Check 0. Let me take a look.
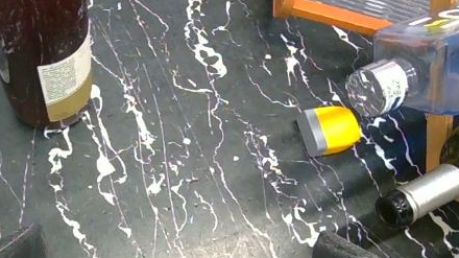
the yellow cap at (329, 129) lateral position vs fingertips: 14.1 cm right
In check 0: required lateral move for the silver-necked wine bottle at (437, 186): Right
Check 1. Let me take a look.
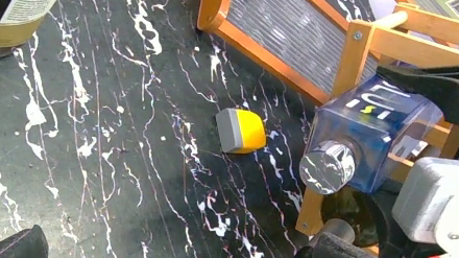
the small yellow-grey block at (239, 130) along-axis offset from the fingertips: 25.3 cm
